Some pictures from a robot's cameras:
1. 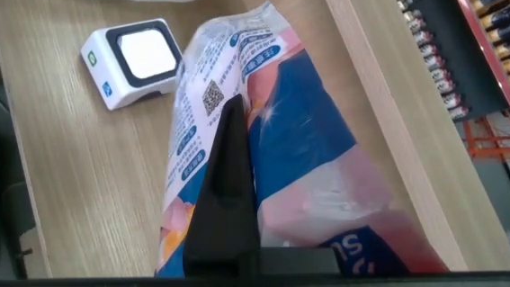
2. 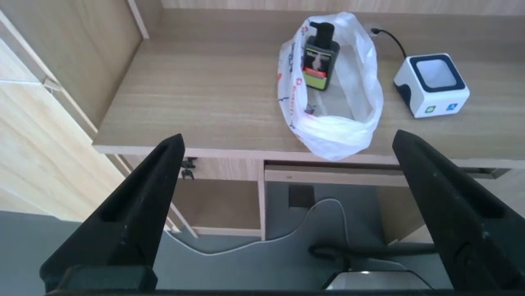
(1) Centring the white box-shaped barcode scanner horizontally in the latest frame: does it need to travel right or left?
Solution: left
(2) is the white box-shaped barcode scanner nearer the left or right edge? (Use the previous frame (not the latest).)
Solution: left
